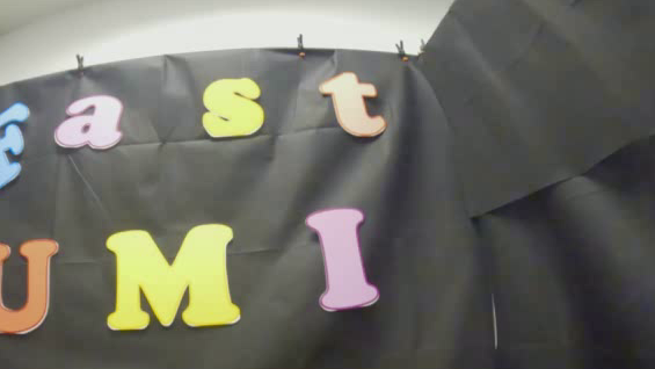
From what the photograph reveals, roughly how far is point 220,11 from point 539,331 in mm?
1963

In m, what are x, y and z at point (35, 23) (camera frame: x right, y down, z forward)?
(-1.605, -1.255, 1.541)

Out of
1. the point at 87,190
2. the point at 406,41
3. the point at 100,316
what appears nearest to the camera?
the point at 100,316

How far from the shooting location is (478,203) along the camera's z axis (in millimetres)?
1039

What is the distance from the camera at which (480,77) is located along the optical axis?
1013 mm

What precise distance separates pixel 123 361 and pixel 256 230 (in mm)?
538

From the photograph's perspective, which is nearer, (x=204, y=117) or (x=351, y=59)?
(x=204, y=117)

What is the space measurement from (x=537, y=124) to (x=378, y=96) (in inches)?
23.44

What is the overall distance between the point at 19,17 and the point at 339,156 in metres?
2.183

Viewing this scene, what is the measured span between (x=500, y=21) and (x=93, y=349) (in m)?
1.514

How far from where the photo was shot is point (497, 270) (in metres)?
0.943

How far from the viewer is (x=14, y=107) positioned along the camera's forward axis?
944 millimetres

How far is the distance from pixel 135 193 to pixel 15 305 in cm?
52.0

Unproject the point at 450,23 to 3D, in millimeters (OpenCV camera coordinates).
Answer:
(452, -637, 1121)

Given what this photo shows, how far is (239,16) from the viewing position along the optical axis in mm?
1657

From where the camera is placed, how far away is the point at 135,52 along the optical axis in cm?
134.7

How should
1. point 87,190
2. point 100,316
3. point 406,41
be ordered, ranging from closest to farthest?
point 100,316, point 87,190, point 406,41

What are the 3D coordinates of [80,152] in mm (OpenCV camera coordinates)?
(-746, -148, 972)

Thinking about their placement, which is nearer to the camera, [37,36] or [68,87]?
[68,87]

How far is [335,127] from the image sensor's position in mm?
1180

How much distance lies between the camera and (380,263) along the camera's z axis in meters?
0.998

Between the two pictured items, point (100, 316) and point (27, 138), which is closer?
point (100, 316)

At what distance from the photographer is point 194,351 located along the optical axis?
2.596 feet
